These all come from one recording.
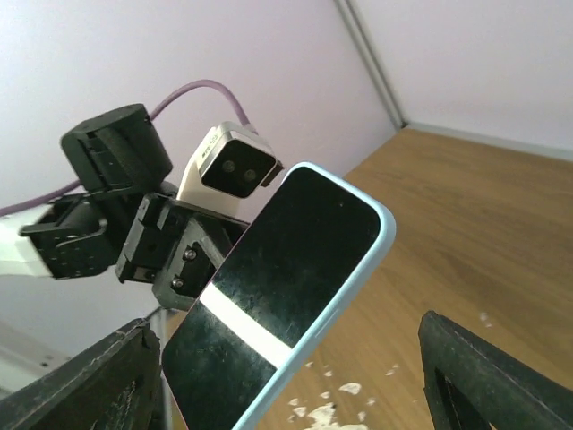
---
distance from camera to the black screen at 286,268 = 6.8 inches
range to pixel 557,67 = 17.3 inches
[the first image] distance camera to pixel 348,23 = 28.6 inches
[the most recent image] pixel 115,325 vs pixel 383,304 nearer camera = pixel 383,304
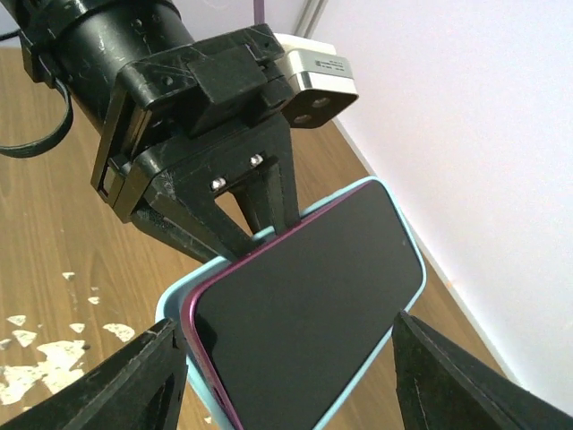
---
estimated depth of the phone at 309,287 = 5.7 inches
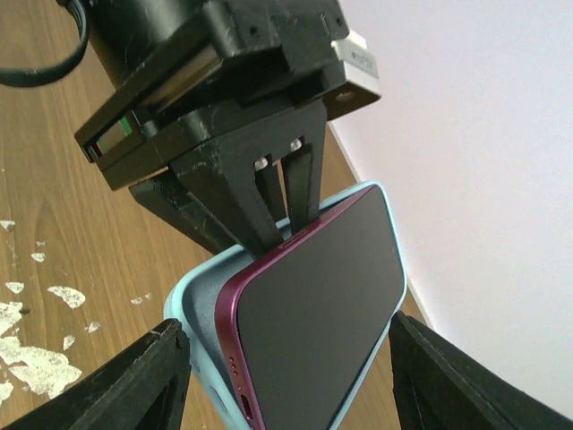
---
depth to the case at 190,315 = 4.3 inches
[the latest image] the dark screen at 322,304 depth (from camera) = 5.2 inches
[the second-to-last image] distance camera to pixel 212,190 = 5.1 inches
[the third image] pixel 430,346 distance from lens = 2.9 inches
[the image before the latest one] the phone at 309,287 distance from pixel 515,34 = 17.5 inches
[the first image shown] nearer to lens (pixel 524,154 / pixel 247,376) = pixel 247,376
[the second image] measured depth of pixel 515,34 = 16.1 inches
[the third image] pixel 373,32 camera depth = 21.9 inches
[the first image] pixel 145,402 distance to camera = 3.4 inches
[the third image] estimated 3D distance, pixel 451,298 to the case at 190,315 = 19.5 inches
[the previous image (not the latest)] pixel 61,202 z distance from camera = 14.5 inches
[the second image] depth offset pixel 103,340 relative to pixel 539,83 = -3.4 inches
